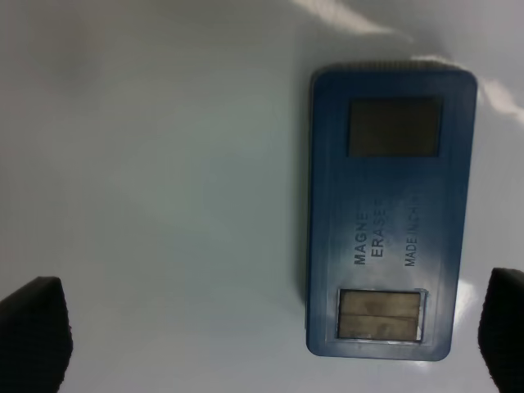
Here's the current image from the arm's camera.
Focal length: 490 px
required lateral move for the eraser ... right
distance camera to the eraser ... 17.7 cm
